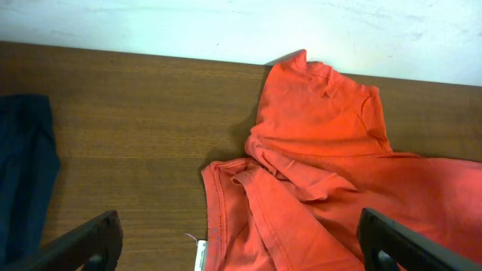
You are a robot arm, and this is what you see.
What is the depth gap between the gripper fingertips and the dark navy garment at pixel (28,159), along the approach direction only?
14.3 cm
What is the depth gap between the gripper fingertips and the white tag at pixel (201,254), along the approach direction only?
11.4 cm
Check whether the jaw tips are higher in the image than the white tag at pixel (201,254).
yes
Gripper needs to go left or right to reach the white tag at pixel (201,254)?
left
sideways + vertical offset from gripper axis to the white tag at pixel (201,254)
left: 4.5 cm / down: 16.6 cm
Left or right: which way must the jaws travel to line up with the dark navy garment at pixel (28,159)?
left
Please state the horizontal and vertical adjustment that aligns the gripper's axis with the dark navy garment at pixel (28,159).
left: 22.1 cm / down: 6.0 cm
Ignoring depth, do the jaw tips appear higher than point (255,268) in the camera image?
yes
